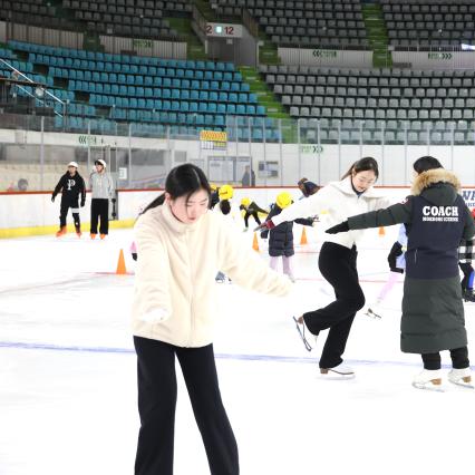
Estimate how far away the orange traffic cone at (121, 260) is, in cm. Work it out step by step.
Edge pixels: (120, 248), (120, 275)
Actual size: about 35.5 cm
Size in the image = 275 - 248 = 27 px
Focal length: about 1020 px
Distance from the camera = focal length * actual size / size in the image = 1020 * 35.5 / 27 = 1341.1 cm
